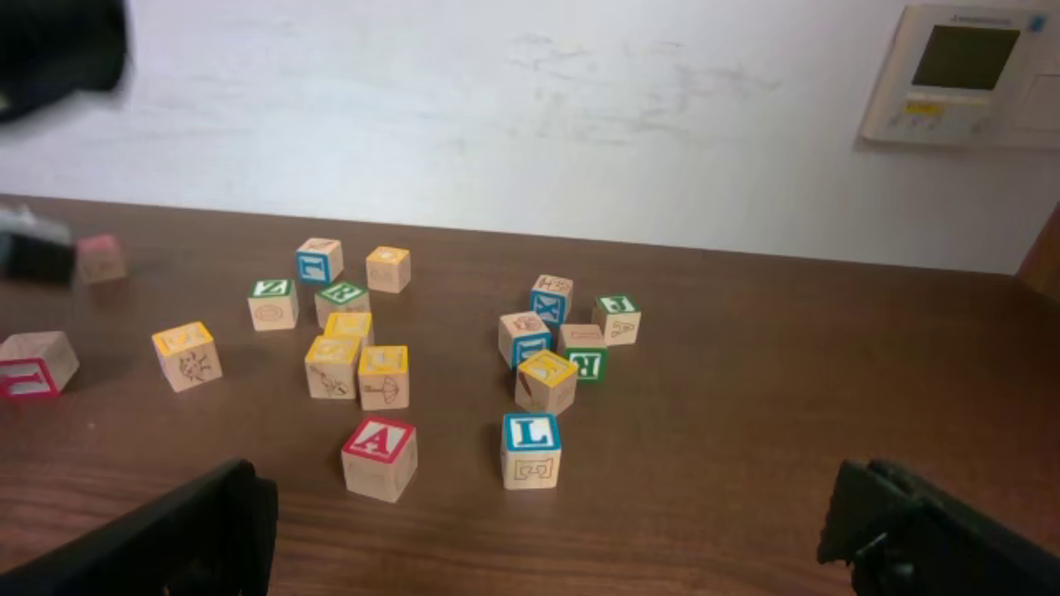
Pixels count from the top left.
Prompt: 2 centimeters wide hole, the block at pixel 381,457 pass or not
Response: no

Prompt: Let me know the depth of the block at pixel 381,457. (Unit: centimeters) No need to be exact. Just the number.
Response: 28

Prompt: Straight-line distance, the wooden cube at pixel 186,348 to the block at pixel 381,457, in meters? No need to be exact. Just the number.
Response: 0.17

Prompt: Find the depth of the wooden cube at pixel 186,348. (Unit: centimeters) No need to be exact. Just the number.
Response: 35

